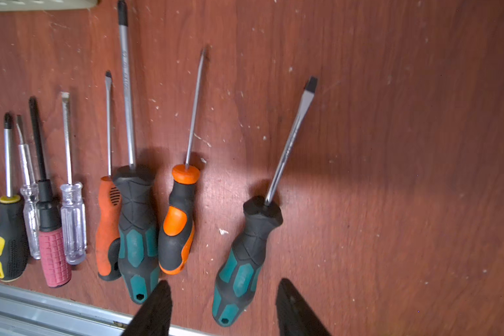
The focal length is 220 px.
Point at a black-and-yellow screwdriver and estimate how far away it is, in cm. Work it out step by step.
Position in the image: (11, 250)
Endpoints: (10, 115), (10, 280)
Apparent size = 280 − 115 = 165 px
Real size ≈ 15.4 cm
Depth = focal length × real size ÷ apparent size = 220 × 15.4 ÷ 165 = 20.5 cm
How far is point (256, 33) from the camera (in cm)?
13.1
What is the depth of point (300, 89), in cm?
13.5
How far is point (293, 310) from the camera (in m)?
0.077
